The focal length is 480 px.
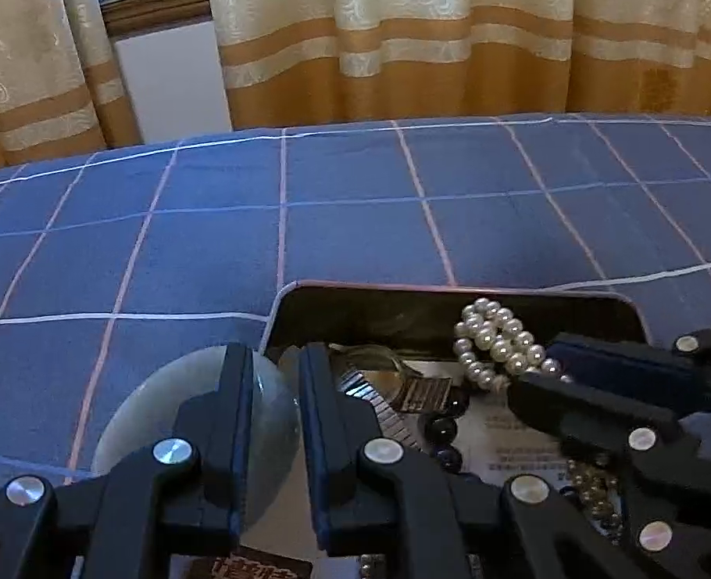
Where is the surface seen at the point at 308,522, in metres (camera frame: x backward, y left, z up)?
(-0.162, 0.014, -0.086)

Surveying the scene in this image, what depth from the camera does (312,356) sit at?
0.114 metres

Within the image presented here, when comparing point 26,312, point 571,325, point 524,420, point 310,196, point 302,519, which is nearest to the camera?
point 524,420

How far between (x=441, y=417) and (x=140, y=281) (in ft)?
0.582

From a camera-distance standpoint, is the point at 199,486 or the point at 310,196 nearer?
the point at 199,486

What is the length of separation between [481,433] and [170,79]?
73.2cm

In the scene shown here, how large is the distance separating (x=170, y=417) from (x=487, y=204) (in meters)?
0.239

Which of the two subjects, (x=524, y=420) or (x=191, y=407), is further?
(x=524, y=420)

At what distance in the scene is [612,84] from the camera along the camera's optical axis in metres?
0.692

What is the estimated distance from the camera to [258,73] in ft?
2.030

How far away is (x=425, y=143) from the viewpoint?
349 mm

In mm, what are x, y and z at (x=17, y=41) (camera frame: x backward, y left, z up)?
(-456, 440, 325)

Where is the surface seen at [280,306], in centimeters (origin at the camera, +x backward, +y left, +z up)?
(-18.2, 2.9, -0.7)

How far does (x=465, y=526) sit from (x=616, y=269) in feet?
0.755

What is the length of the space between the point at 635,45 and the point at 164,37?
2.614ft

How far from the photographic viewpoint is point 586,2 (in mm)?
615

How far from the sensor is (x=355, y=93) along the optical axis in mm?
628

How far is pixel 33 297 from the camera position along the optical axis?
244 millimetres

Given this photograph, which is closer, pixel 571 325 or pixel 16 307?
pixel 571 325

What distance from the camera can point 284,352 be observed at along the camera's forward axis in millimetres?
200

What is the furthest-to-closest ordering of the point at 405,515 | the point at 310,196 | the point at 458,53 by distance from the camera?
the point at 458,53 → the point at 310,196 → the point at 405,515

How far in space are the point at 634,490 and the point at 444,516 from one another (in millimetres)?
55

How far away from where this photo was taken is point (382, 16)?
584 millimetres
